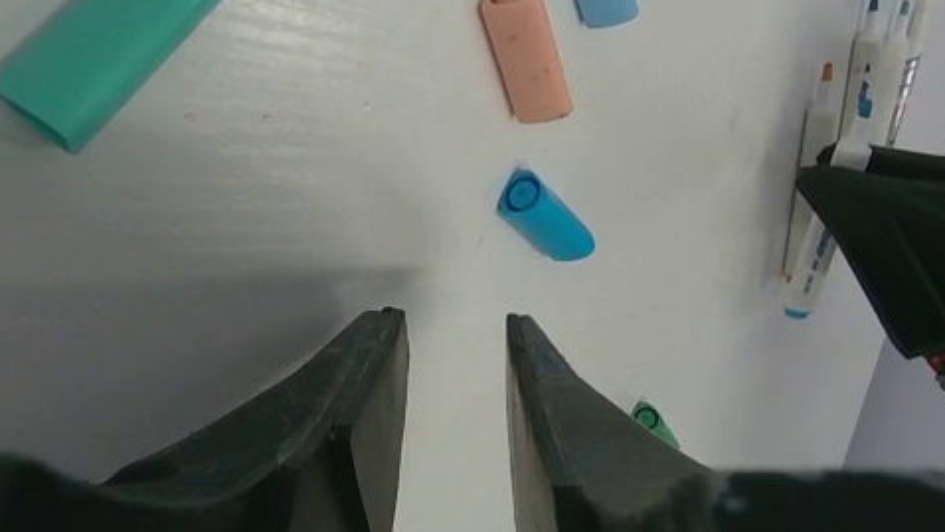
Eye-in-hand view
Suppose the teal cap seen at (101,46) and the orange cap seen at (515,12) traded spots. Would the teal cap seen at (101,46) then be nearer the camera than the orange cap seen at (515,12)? no
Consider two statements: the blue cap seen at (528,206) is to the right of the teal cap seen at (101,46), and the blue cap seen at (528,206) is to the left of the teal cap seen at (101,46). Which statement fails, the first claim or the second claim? the second claim
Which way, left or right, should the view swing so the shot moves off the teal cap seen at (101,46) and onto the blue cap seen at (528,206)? right
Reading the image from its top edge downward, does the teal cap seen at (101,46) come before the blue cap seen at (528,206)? yes
